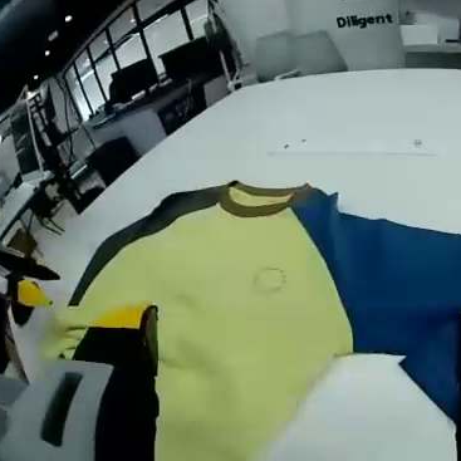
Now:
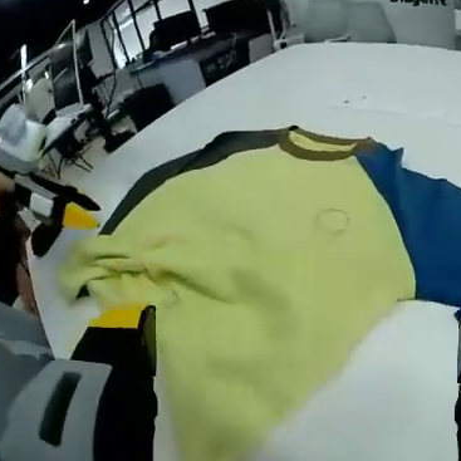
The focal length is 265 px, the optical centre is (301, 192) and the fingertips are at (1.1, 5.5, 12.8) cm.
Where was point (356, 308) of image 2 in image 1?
[294, 367]
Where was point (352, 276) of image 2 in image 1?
[289, 336]
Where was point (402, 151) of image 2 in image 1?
[337, 195]
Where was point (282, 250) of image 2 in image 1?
[222, 315]
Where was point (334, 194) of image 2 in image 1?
[271, 250]
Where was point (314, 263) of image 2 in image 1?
[253, 325]
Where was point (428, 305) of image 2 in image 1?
[369, 358]
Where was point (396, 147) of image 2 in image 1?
[331, 192]
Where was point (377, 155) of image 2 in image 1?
[312, 202]
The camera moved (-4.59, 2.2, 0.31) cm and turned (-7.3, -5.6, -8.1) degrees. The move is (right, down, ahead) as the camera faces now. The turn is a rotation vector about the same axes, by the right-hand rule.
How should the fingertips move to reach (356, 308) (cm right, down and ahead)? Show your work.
Same point in image 1: (294, 367)
Lens distortion: too large to triangulate
Depth by eye: about 18.1 cm
Right of the camera: about 4.0 cm
Down from the camera: about 8.6 cm
From the fingertips = (right, down, depth) - fingertips = (4.0, 8.6, 18.1) - (1.1, 5.5, 12.8) = (2.9, 3.1, 5.3) cm
Would the fingertips close on that exact spot? no
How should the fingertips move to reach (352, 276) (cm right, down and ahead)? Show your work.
Same point in image 1: (289, 336)
Lens distortion: too large to triangulate
Depth by eye: about 20.2 cm
Right of the camera: about 4.0 cm
Down from the camera: about 6.7 cm
From the fingertips = (right, down, depth) - fingertips = (4.0, 6.7, 20.2) - (1.1, 5.5, 12.8) = (2.9, 1.2, 7.4) cm
Would the fingertips close on that exact spot? no
